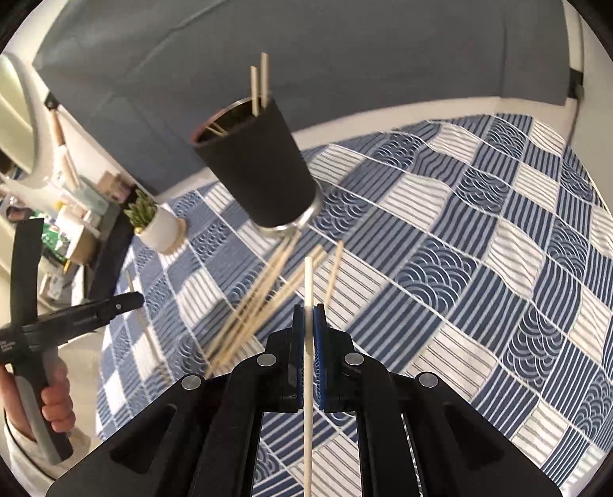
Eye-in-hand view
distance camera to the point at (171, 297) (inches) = 13.7
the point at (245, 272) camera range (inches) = 12.6
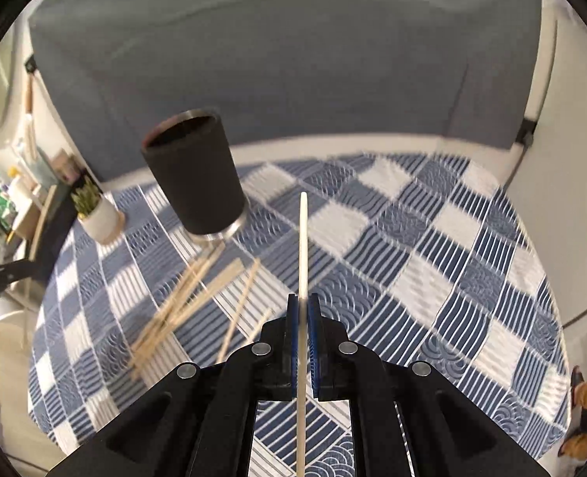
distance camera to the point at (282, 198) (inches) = 14.9
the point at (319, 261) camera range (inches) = 11.9
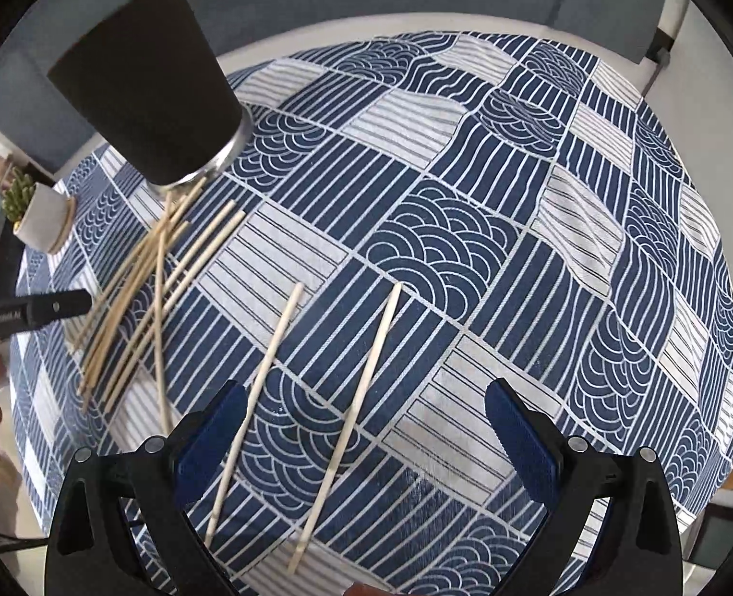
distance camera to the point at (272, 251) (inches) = 6.8
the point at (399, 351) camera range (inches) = 6.0
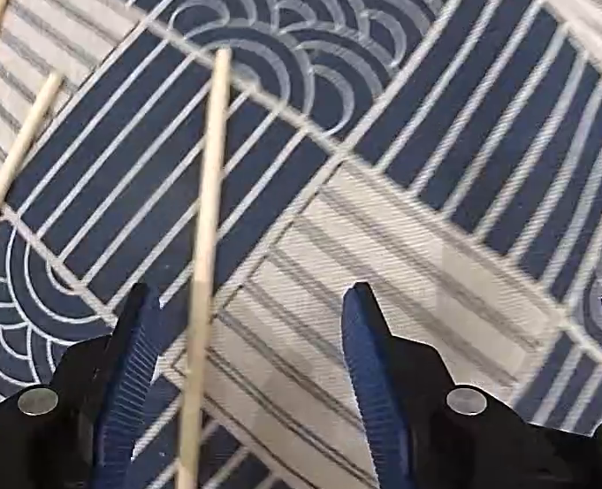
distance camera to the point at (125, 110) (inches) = 6.0
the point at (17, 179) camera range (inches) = 6.0
